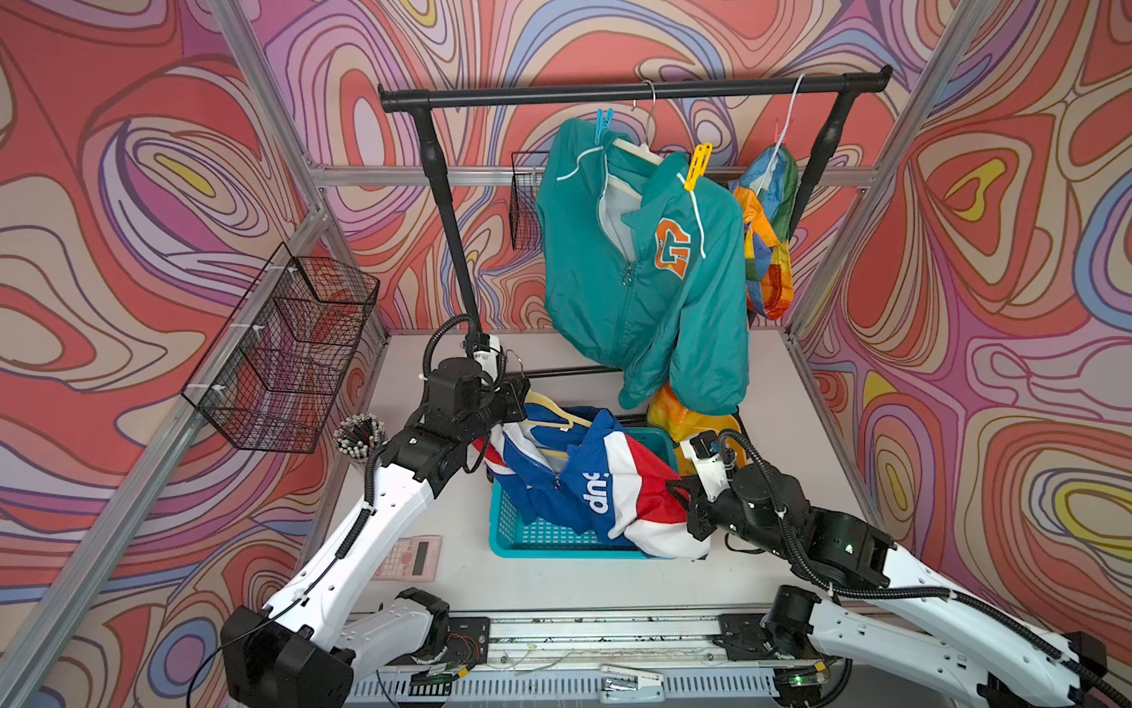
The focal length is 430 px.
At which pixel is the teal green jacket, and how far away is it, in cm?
(650, 284), 74.0 cm
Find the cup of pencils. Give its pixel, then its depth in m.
(355, 436), 0.817 m
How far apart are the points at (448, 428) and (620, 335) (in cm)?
40.9
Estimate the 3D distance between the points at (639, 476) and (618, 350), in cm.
26.4
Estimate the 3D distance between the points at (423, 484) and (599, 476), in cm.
34.5
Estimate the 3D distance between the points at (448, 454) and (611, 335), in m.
0.43
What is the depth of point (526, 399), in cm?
74.0
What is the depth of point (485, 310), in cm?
121.0
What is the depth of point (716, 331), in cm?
64.0
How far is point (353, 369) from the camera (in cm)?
112.9
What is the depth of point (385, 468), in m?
0.50
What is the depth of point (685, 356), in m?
0.65
